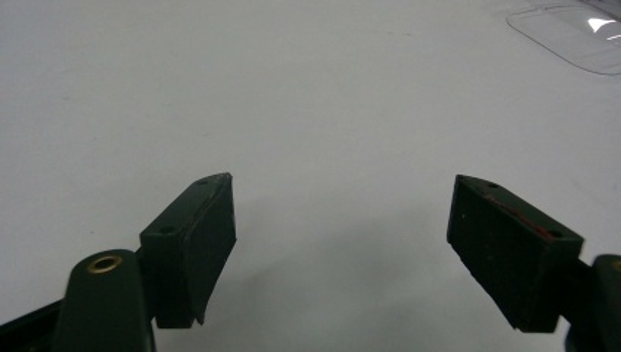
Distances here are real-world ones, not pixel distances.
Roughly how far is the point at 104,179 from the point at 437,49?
8.75 inches

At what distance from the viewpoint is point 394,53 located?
22.0 centimetres

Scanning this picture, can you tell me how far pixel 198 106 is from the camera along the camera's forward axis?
17.6 cm

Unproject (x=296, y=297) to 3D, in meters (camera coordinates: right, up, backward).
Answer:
(-0.005, -0.044, -0.116)

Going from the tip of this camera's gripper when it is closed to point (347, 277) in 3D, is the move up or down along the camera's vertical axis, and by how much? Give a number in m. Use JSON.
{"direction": "down", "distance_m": 0.031}

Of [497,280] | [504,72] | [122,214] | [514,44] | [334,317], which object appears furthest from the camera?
[514,44]

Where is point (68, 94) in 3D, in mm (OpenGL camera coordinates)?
(-135, 46, -176)

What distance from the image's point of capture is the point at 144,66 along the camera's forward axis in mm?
195

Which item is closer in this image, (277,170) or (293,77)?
(277,170)

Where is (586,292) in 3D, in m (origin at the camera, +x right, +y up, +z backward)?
(0.054, -0.023, -0.061)

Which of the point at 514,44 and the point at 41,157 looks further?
the point at 514,44

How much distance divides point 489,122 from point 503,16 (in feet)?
0.48

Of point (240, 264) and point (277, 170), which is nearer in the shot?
point (240, 264)

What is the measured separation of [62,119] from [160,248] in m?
0.15

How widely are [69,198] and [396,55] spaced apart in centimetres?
20.5

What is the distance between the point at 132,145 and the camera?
0.16m

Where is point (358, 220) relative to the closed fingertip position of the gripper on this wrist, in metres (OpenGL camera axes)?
(0.011, -0.012, -0.023)

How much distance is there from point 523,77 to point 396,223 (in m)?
0.16

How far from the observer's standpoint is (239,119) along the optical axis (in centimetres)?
17.1

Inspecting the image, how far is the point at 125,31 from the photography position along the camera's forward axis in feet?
0.72

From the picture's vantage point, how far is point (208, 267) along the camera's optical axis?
0.08 meters

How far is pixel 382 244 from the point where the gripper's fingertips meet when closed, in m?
0.03

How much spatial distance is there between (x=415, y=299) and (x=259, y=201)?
74 millimetres

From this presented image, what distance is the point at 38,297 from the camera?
11.1 cm

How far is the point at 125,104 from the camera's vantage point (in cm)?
17.4

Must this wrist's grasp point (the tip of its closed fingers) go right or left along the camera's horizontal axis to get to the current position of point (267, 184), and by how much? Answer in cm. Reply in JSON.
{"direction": "left", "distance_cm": 2.9}

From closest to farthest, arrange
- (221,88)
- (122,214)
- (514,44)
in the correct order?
(122,214) < (221,88) < (514,44)
